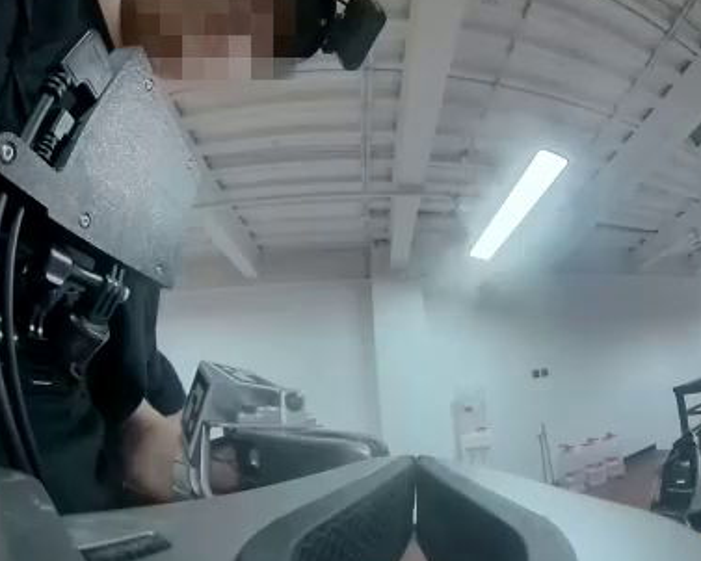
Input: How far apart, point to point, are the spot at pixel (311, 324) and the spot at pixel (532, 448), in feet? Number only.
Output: 11.9
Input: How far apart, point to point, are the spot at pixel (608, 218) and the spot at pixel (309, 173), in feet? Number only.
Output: 13.8
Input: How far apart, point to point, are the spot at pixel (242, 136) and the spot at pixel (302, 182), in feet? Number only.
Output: 2.8
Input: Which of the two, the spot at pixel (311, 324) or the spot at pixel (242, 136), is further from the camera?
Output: spot at pixel (311, 324)
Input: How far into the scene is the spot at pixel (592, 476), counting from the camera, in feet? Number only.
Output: 7.9
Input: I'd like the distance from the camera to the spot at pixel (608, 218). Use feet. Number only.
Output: 10.1
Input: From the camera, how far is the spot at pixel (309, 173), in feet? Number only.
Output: 10.7
